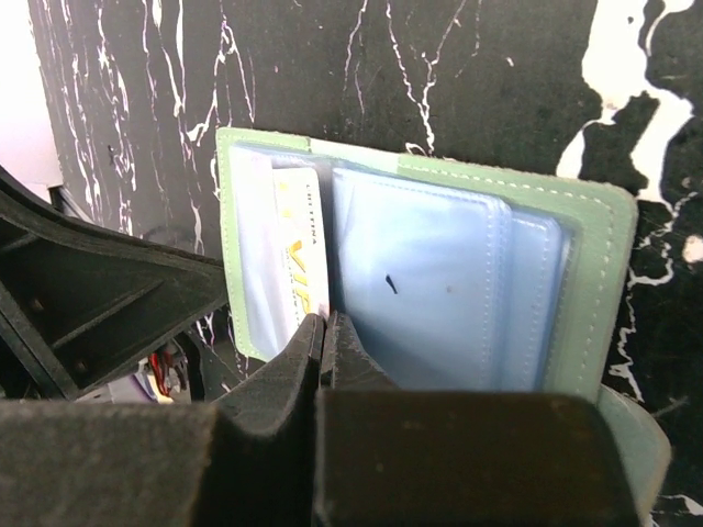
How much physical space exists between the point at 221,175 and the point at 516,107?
12.9cm

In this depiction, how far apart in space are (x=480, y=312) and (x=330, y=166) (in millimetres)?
64

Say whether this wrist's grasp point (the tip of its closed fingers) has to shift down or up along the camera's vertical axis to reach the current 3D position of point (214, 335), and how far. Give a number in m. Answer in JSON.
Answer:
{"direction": "down", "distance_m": 0.023}

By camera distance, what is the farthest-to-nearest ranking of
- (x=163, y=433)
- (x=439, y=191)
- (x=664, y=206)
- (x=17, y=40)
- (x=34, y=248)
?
(x=17, y=40) > (x=34, y=248) > (x=439, y=191) > (x=664, y=206) > (x=163, y=433)

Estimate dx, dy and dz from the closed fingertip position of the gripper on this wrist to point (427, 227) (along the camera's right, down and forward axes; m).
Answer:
(0.027, -0.028, -0.030)

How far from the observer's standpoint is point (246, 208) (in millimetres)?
185

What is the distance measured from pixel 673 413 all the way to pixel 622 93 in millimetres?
61

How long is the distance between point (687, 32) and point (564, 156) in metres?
0.027

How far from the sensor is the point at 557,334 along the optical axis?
3.98 inches

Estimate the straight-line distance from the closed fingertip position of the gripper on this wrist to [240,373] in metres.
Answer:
0.133

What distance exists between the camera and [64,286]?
0.179 meters

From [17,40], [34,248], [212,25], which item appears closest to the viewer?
[34,248]

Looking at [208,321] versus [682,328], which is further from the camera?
[208,321]

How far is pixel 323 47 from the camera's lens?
0.144 metres

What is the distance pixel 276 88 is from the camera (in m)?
0.168

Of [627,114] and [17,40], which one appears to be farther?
[17,40]

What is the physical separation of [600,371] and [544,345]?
0.47 inches

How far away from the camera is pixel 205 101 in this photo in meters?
0.212

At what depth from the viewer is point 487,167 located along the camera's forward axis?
0.108m

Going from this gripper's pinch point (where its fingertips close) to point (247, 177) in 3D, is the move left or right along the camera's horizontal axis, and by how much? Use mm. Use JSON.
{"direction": "left", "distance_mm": 31}

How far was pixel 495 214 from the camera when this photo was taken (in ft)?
0.344

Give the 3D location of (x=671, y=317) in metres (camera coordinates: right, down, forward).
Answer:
(0.059, 0.010, 0.087)

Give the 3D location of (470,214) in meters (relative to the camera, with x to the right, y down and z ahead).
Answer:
(0.027, -0.011, 0.110)

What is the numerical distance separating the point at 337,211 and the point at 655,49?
88 mm

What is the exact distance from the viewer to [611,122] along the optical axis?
3.44 inches

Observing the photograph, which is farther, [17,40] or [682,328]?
[17,40]

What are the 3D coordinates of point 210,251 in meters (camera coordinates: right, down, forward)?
(-0.074, -0.006, 0.250)
